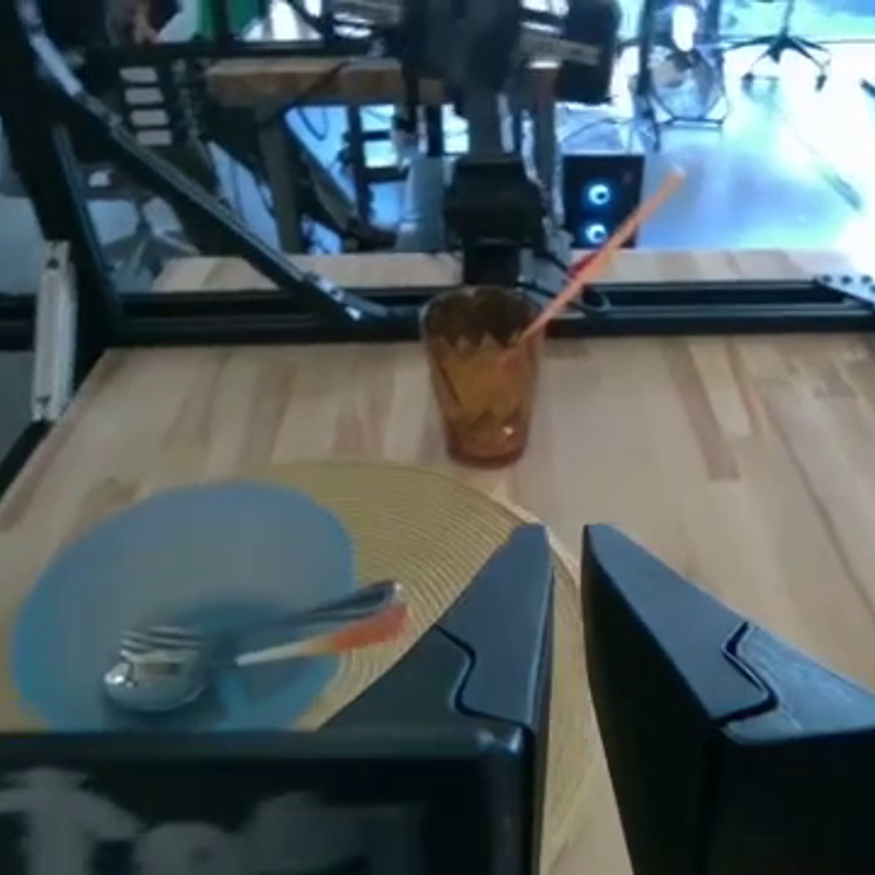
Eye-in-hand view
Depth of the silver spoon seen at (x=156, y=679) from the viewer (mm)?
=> About 422 millimeters from the camera.
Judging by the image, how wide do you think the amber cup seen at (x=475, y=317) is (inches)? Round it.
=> My estimate is 3 inches.
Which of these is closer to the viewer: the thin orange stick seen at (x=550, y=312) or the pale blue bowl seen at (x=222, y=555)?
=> Pretty sure it's the pale blue bowl.
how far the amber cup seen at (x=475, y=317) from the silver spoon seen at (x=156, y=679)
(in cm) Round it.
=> Around 30 centimeters.
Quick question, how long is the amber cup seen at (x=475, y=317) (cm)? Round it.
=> Best guess, 13 centimeters.
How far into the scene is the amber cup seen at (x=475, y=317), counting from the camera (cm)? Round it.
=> Somewhere near 56 centimeters.
